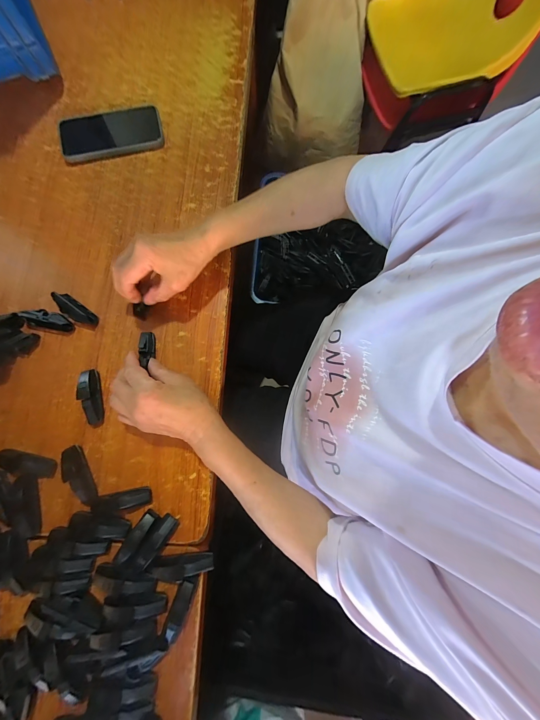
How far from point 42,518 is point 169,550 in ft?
0.553

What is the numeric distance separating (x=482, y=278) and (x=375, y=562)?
0.249 metres

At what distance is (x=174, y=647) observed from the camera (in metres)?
0.318

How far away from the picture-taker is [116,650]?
29.9cm

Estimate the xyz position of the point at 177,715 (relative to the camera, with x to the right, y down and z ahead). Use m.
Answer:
(-0.106, 0.407, 0.305)

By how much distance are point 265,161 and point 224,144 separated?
68.5cm

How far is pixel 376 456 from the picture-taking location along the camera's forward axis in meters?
0.235

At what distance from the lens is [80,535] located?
317 mm

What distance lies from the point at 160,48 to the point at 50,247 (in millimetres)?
411

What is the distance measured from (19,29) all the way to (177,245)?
17.02 inches

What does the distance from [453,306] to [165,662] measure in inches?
19.29

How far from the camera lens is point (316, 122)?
842mm

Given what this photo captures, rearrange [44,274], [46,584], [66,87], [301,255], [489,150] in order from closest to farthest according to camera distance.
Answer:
[489,150] → [46,584] → [44,274] → [66,87] → [301,255]

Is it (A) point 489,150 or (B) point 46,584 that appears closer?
(A) point 489,150

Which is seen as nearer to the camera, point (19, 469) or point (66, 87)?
point (19, 469)

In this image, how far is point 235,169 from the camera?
438 mm

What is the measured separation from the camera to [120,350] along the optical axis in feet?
1.257

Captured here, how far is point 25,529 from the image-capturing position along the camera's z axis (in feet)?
1.087

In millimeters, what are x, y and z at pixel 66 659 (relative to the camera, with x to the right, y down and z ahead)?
(-229, 337, 299)

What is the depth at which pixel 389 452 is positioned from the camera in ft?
0.725

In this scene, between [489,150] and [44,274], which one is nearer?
[489,150]

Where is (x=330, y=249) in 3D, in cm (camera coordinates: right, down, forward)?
(19.5, -35.4, 85.5)

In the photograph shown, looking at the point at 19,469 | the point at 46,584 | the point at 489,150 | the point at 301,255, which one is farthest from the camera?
the point at 301,255
